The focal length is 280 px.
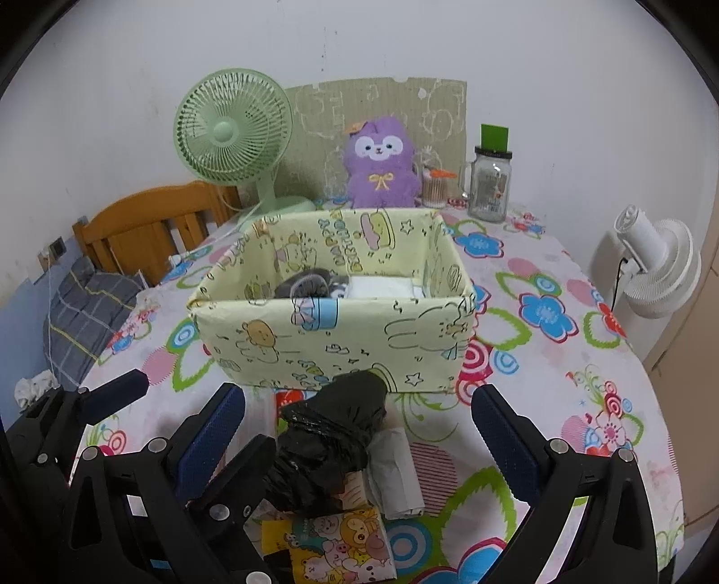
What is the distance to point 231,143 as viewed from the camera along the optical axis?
34.9 centimetres

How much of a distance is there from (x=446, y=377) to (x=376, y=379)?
5.4cm

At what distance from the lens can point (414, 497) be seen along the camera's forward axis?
0.445 ft

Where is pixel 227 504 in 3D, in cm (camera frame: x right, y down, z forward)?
(-4.3, 6.5, 6.7)

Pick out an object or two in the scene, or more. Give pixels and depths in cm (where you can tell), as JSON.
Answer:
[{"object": "purple plush", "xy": [382, 166], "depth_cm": 45.3}, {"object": "yellow cartoon box", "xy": [333, 337], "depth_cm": 17.0}, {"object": "cartoon packet", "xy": [342, 539], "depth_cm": 11.3}, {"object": "white packet", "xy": [396, 467], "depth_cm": 15.3}, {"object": "glass jar", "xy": [490, 184]}, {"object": "white fan", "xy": [661, 270]}]

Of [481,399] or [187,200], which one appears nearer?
[481,399]

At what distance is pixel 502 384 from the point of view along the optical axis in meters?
0.210

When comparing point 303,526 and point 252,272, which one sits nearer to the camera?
point 303,526

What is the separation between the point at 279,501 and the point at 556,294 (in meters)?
0.368

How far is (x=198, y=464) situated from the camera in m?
0.064

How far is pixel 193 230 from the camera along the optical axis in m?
0.681

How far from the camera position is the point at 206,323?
0.167m

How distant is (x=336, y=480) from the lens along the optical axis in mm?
129

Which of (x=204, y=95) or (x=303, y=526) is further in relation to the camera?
(x=204, y=95)

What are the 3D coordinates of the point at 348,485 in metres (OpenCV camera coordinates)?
(-0.005, 0.106, 0.140)

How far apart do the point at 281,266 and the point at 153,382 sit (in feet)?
0.668

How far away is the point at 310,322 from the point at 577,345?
0.274 m

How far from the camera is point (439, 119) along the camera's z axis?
0.467 meters
